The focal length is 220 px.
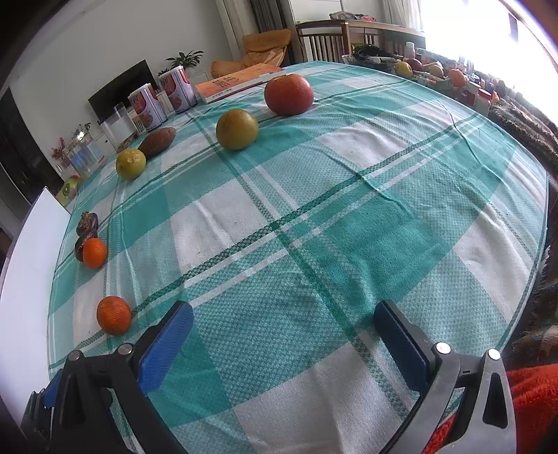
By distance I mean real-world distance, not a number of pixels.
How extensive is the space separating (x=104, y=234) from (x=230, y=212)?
0.625 feet

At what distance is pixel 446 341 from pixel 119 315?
220 mm

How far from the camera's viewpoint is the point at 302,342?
108 mm

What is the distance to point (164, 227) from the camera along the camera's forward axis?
0.602 ft

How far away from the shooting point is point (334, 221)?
5.83 inches

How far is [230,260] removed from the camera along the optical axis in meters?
0.148

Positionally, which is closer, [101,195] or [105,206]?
[105,206]

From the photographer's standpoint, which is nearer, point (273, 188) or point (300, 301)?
point (300, 301)

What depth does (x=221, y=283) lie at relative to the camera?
13.9cm

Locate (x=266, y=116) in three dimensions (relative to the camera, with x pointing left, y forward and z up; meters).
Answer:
(0.022, 0.274, 0.179)

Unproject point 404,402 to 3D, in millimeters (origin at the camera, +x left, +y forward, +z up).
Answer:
(-64, 75, -85)

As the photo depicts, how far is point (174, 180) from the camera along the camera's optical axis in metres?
0.230

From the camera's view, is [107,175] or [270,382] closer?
[270,382]

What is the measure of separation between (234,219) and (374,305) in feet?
0.396

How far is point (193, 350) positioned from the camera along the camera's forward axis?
11.4cm

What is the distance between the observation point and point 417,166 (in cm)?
16.3

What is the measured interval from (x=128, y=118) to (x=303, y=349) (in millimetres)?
606
